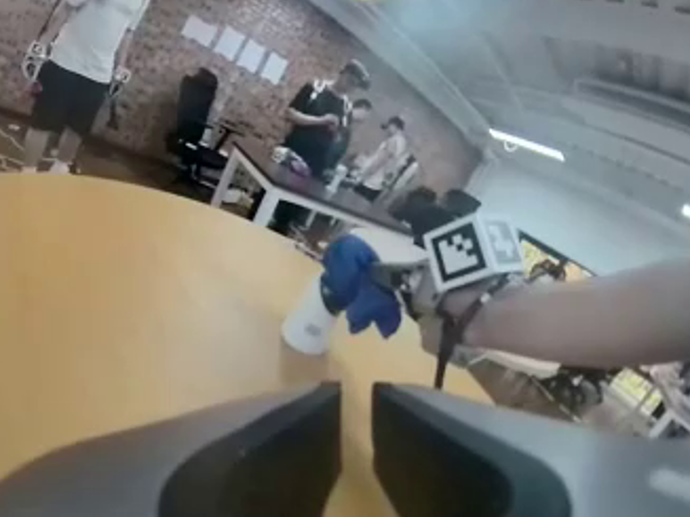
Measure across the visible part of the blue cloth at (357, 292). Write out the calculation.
Real span ≈ 12.2 cm
Edge pixels: (334, 243), (372, 323)
Span in pixels = √((372 - 334)² + (323 - 243)²) = 89 px
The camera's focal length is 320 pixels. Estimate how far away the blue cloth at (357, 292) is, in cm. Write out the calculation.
Distance = focal length × real span / span in pixels = 320 × 12.2 / 89 = 43.9 cm
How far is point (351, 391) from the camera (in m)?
0.392
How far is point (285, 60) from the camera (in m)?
3.127
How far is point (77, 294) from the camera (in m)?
0.287
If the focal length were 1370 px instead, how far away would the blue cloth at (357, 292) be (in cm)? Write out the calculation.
Distance = focal length × real span / span in pixels = 1370 × 12.2 / 89 = 187.8 cm
